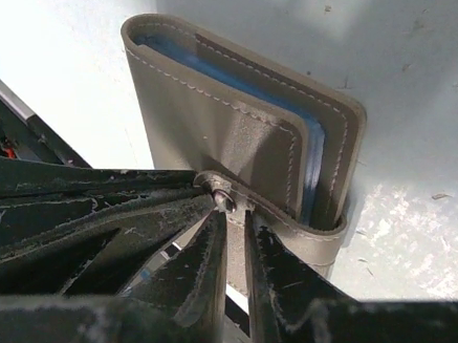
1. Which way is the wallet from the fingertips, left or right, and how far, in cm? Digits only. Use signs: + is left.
-0.3
